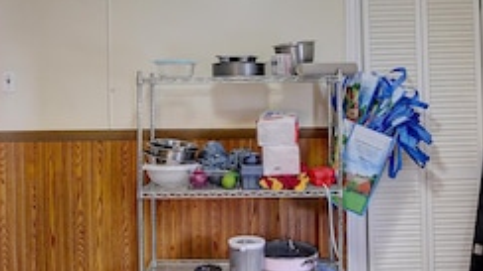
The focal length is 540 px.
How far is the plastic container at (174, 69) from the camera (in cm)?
265.4
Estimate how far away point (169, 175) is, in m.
2.398
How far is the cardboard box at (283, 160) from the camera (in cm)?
238.9
